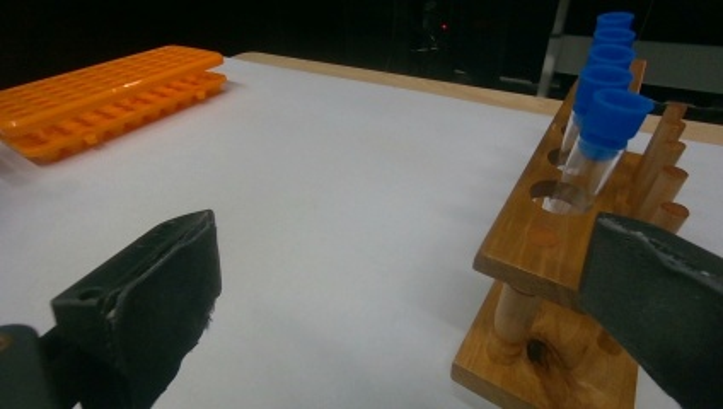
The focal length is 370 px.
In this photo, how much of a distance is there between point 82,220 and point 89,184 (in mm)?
58

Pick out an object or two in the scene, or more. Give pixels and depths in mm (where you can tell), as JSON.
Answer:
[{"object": "wooden rack", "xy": [548, 256], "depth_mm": 117}, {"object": "rearmost blue-capped tubes", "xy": [616, 23]}]

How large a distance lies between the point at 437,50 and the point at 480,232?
187.6 centimetres

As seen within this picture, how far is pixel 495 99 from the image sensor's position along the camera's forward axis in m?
0.473

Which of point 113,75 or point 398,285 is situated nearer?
point 398,285

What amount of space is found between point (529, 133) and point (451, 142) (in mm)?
78

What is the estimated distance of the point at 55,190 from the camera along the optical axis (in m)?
0.327

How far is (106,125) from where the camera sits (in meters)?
0.391

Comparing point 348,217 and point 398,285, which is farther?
point 348,217

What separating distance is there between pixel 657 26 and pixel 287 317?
6.279ft

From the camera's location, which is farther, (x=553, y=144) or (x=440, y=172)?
(x=440, y=172)

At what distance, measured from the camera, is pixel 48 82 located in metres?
0.426

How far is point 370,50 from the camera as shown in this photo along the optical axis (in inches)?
62.05

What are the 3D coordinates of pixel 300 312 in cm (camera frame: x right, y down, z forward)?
(-3.4, 6.1, 20.8)

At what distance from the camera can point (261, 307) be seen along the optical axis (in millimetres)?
212

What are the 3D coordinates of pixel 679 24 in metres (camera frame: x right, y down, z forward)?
(1.238, -0.696, 1.432)

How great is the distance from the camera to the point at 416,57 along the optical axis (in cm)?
177.9

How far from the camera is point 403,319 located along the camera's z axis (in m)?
0.200
